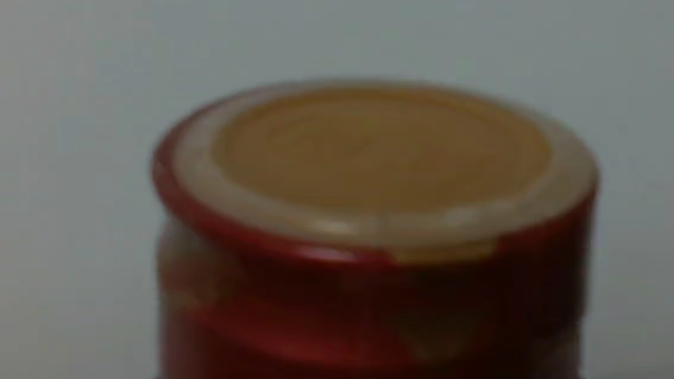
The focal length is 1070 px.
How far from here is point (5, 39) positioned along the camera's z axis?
274mm

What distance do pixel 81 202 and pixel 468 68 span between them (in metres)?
0.124

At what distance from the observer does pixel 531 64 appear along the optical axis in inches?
13.39

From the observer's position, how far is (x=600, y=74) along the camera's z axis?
353 mm

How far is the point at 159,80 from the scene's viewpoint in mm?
295

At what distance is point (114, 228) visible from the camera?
12.45 inches

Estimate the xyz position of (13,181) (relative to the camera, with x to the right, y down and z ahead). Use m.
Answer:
(-0.089, -0.002, 0.296)

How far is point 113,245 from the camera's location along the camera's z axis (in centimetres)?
31.9

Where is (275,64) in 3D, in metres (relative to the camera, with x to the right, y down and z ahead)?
(-0.018, -0.036, 0.306)

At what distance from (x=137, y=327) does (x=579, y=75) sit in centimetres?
16.3

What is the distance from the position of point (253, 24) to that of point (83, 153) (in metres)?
0.059

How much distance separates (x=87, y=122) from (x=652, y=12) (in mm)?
182

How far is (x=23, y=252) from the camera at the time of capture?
1.014ft

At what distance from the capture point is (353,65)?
1.036 feet

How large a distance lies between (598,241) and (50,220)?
199 mm

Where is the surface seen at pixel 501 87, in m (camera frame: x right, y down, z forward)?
(0.052, -0.033, 0.341)

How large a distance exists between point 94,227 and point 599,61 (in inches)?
6.65

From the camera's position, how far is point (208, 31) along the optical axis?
0.293 m
